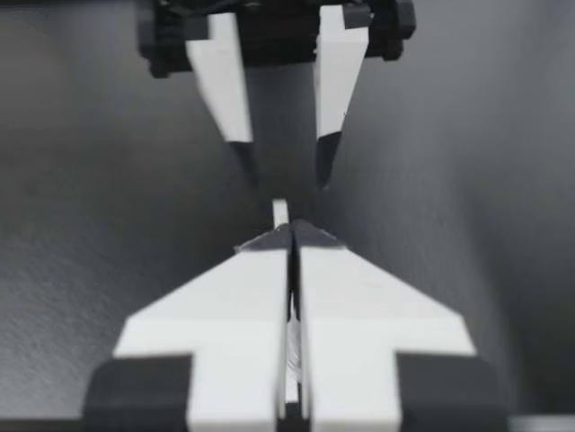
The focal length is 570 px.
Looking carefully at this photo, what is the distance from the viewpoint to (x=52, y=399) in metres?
0.312

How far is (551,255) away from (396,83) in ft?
0.629

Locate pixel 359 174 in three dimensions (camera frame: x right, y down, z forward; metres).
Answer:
(0.053, -0.035, 0.404)

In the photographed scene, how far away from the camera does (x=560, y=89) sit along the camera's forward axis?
1.470ft

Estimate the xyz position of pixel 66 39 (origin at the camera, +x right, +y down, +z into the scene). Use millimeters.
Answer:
(-206, -175, 541)

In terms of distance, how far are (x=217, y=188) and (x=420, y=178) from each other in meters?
0.142

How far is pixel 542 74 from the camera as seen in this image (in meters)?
0.462

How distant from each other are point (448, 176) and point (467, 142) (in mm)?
39

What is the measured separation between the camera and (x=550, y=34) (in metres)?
0.495

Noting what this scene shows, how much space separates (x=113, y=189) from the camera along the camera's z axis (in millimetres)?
410

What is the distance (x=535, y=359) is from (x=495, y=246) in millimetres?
77

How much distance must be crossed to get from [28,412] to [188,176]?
0.606 ft

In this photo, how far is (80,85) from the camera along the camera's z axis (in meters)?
0.492

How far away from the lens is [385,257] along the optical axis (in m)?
0.356

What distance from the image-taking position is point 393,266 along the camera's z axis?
13.84 inches

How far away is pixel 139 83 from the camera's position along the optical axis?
490 millimetres

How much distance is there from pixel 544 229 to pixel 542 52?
194 mm

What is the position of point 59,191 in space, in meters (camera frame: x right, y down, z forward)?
(-0.162, -0.024, 0.412)
